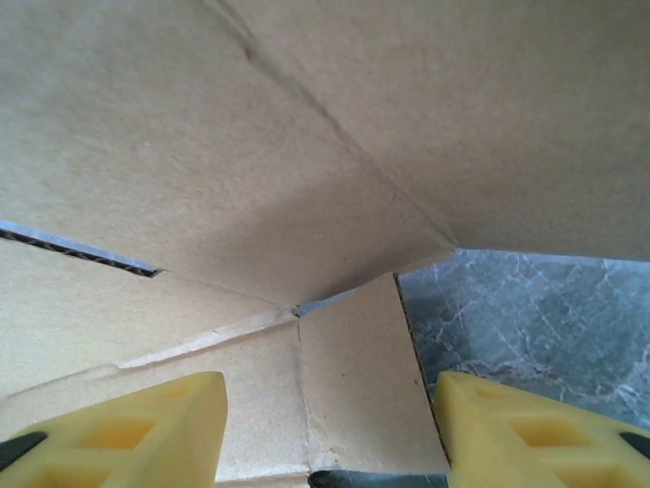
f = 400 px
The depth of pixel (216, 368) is 14.6 cm.
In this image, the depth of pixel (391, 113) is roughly 5.7 cm.
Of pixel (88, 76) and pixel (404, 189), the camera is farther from pixel (404, 189).
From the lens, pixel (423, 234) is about 9.3 cm away.
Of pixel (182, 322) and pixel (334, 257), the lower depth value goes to pixel (334, 257).
